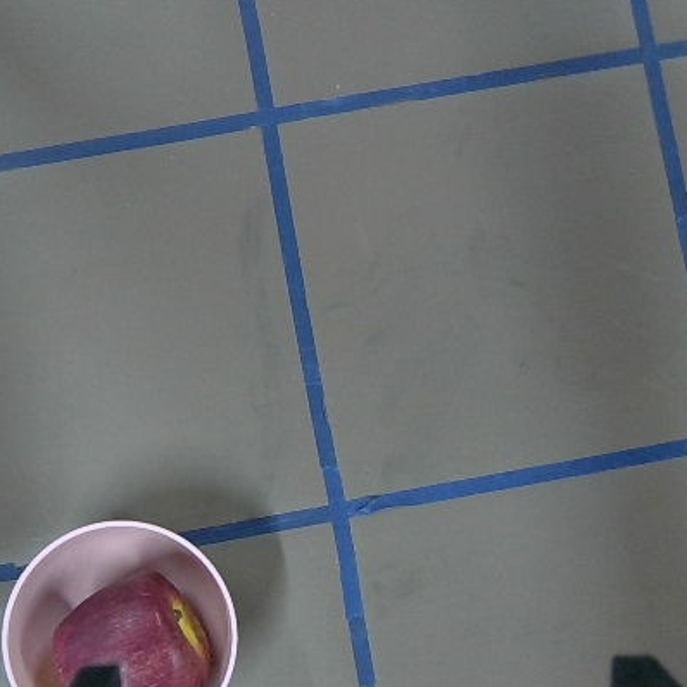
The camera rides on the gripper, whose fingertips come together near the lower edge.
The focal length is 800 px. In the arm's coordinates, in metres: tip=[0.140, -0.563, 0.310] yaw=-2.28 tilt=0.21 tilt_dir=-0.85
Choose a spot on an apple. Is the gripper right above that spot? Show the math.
Apple: pixel (138, 625)
Spot straight below the gripper: (313, 547)
Offset right in the picture ≈ -0.091 m
Offset up in the picture ≈ -0.032 m
Picture right, in the arm's axes = (cos(yaw), sin(yaw)) = (cos(-2.28), sin(-2.28)) = (-0.651, -0.759)
Picture up, in the arm's axes = (-sin(yaw), cos(yaw)) = (0.759, -0.651)
Move = offset right · picture right + offset up · picture up = -0.091 · (-0.651, -0.759) + (-0.032) · (0.759, -0.651) = (0.035, 0.090) m
Target = tip + move = (0.140, -0.563) + (0.035, 0.090) = (0.175, -0.473) m
Length of the move = √(0.035² + 0.090²) = 0.097 m
Lined up (within 0.02 m)? 0.097 ≥ 0.02, so no
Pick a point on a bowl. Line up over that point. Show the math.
Bowl: pixel (94, 556)
Spot straight below the gripper: (313, 547)
Offset right in the picture ≈ -0.123 m
Offset up in the picture ≈ -0.001 m
Picture right, in the arm's axes = (cos(yaw), sin(yaw)) = (cos(-2.28), sin(-2.28)) = (-0.651, -0.759)
Picture up, in the arm's axes = (-sin(yaw), cos(yaw)) = (0.759, -0.651)
Move = offset right · picture right + offset up · picture up = -0.123 · (-0.651, -0.759) + (-0.001) · (0.759, -0.651) = (0.079, 0.094) m
Target = tip + move = (0.140, -0.563) + (0.079, 0.094) = (0.219, -0.469) m
Length of the move = √(0.079² + 0.094²) = 0.123 m
Lined up to begin with (within 0.02 m)? 0.123 ≥ 0.02, so no
